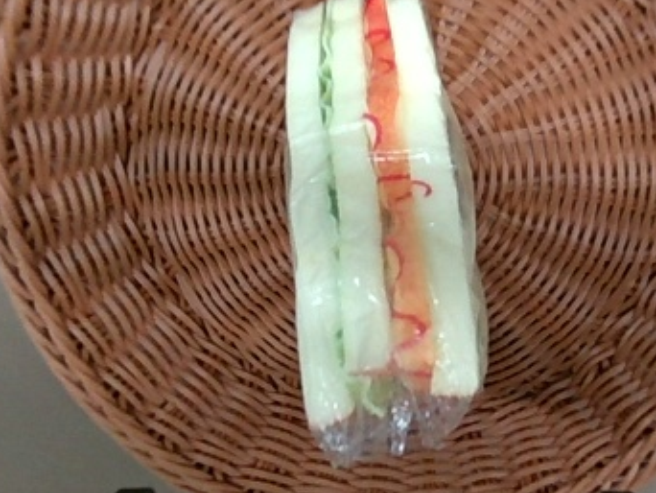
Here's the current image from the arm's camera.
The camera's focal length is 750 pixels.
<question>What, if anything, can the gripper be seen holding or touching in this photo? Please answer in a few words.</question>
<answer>Nothing visible.</answer>
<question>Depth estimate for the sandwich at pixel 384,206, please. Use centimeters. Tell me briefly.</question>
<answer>21.5 cm or so.</answer>
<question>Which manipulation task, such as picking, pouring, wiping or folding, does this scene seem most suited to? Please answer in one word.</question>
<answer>Picking</answer>
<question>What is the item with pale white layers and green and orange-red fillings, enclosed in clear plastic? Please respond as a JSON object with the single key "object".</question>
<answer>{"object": "sandwich"}</answer>
